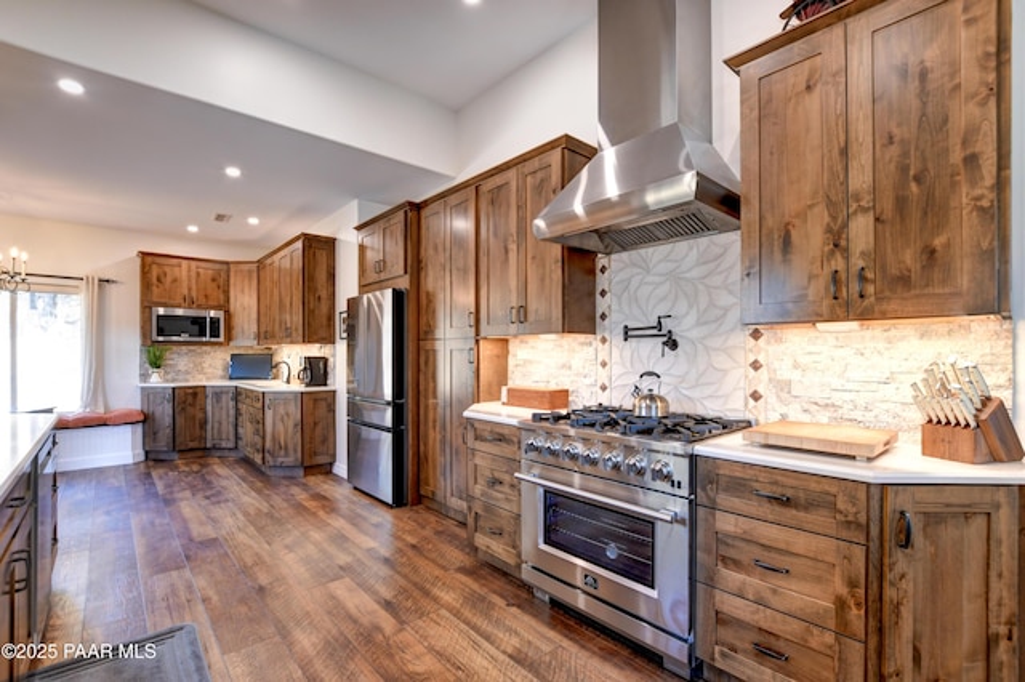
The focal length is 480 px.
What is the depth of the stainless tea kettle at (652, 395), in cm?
245.7
